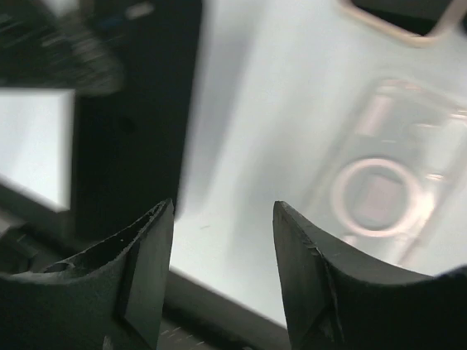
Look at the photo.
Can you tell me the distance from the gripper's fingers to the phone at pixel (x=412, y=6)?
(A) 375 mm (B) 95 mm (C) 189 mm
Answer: (C) 189 mm
